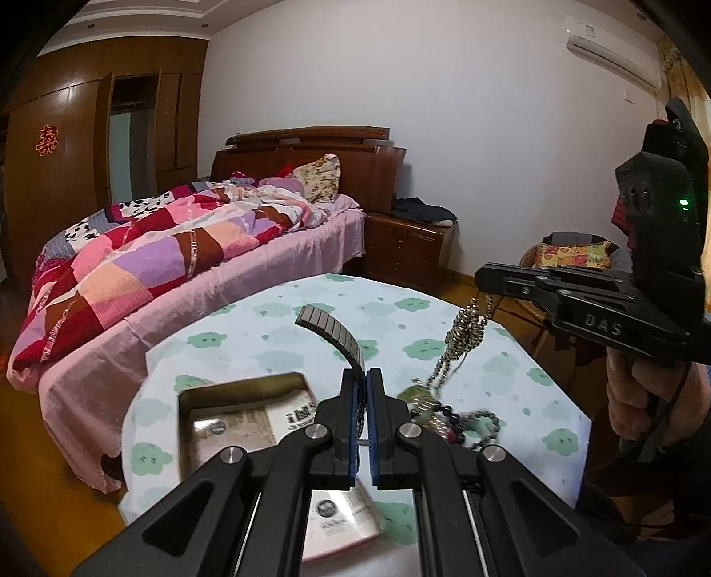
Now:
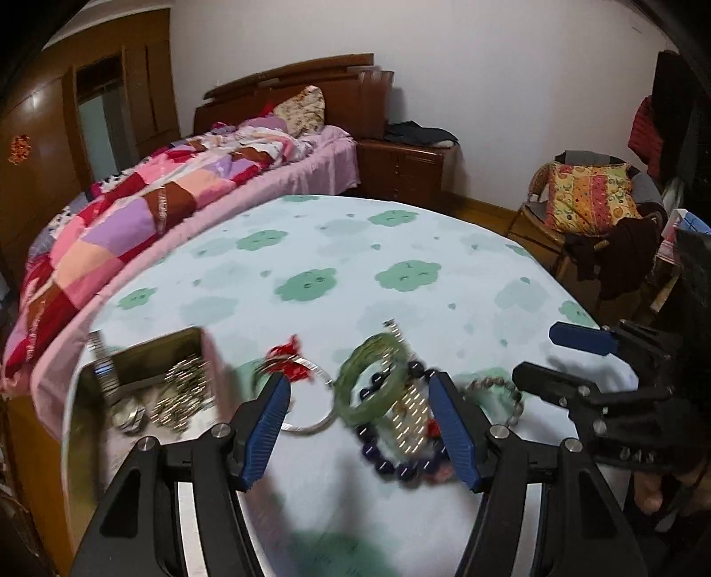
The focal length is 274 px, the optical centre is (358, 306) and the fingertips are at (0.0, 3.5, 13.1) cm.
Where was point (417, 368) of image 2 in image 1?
[437, 406]
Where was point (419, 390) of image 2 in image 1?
[441, 417]
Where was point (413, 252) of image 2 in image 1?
[428, 332]
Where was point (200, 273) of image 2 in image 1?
[266, 330]
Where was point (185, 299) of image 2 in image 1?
[257, 349]
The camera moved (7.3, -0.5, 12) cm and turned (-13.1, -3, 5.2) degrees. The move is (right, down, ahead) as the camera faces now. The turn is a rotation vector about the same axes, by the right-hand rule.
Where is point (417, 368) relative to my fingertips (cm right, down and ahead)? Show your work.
Match in image 1: (437, 406)
Lens distortion: too large to triangulate
Depth ≈ 17.6 cm
Right of the camera ≈ 4.0 cm
Down from the camera ≈ 4.1 cm
Offset = (right, down, depth) − fingertips = (4.0, 4.1, 17.6) − (0.0, 3.5, 13.1) = (4.0, 0.6, 4.5) cm
If I closed now, would that point be between the fingertips? no
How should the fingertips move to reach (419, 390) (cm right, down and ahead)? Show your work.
Match in image 1: (441, 417)
Lens distortion: too large to triangulate
Depth ≈ 16.2 cm
Right of the camera ≈ 3.8 cm
Down from the camera ≈ 5.2 cm
Offset = (right, down, depth) − fingertips = (3.8, 5.2, 16.2) − (0.0, 3.5, 13.1) = (3.8, 1.7, 3.1) cm
If I closed now, would that point be between the fingertips? no
